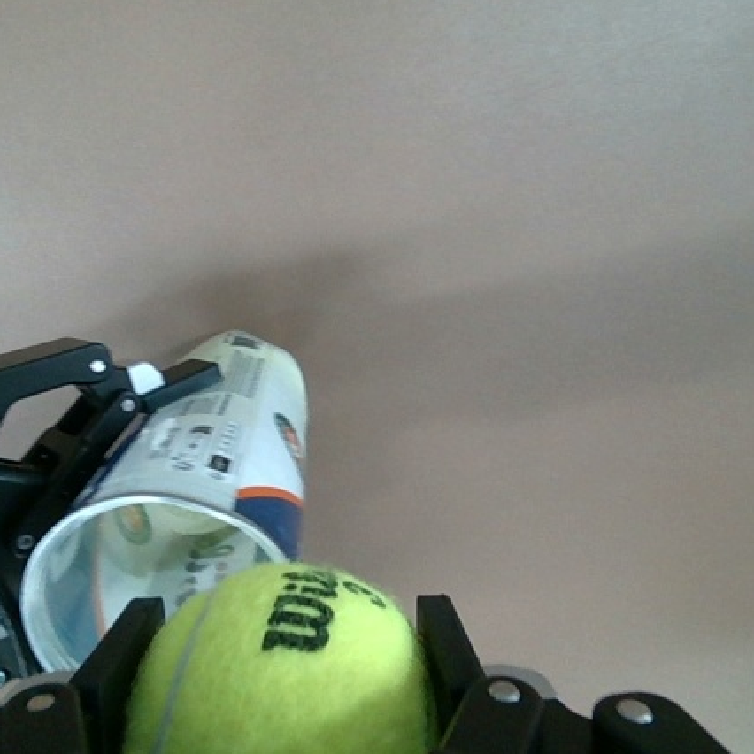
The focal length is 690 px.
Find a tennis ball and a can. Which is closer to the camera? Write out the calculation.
Tennis ball: pixel (282, 685), depth ≈ 11.2 cm
Can: pixel (195, 503), depth ≈ 20.7 cm
Depths: 11.2 < 20.7
Closer to the camera: tennis ball
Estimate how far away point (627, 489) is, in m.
0.423
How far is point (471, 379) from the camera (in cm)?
40.6
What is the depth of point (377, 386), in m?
0.411
